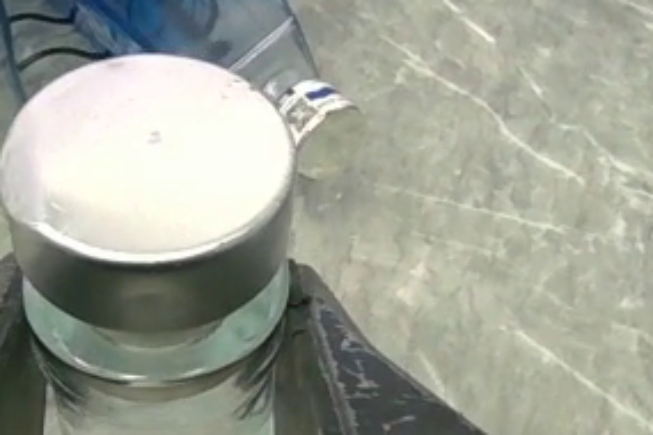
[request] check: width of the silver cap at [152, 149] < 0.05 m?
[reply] yes
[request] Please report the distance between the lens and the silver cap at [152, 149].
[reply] ~0.110 m
